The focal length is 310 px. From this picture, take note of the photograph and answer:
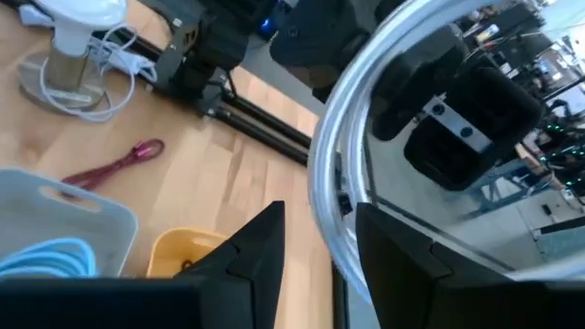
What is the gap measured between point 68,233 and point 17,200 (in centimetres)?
6.0

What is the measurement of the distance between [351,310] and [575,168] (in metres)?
3.414

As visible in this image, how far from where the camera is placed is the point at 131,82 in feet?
1.606

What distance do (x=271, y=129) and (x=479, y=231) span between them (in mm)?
3423

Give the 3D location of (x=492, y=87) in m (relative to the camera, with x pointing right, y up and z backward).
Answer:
(0.108, 0.041, -0.166)

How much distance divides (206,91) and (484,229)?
3.727 metres

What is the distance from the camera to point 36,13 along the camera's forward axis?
44.7 centimetres

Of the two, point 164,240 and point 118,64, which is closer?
point 164,240

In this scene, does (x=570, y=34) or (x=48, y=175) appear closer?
(x=48, y=175)

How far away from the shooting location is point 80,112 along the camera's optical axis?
42.5 centimetres

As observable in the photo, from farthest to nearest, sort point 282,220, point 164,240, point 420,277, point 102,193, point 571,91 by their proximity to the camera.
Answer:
point 571,91 → point 102,193 → point 164,240 → point 282,220 → point 420,277

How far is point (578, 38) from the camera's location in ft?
10.678

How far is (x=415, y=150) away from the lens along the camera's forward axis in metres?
0.186

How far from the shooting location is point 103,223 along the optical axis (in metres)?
0.353

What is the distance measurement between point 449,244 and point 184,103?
2819 mm

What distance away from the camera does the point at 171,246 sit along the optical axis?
1.268ft

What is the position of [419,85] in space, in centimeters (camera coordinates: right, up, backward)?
(6.5, 4.0, -15.8)

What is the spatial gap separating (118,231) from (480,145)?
14.17 inches

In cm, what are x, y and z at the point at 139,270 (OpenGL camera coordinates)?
(-18.8, -13.0, -38.4)

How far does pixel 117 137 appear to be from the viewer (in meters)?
0.451

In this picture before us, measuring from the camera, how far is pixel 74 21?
1.054 feet

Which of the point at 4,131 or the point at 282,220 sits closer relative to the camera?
the point at 282,220

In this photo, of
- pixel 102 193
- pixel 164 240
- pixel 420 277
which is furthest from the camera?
pixel 102 193
